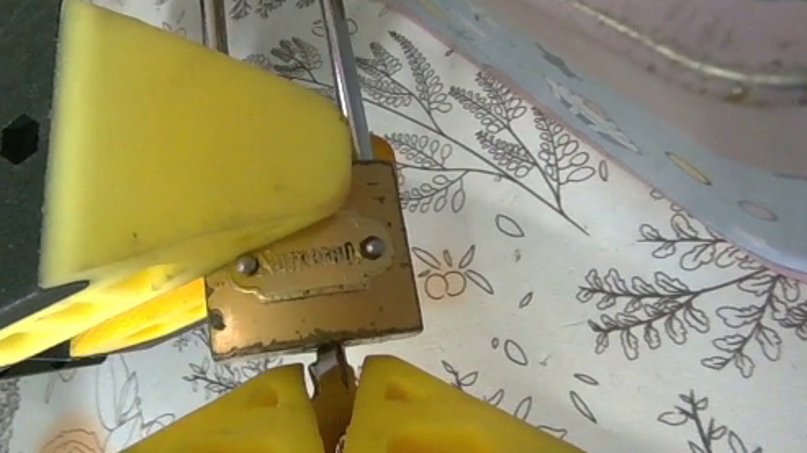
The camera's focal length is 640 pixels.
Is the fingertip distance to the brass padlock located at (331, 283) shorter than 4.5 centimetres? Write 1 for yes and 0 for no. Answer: 1
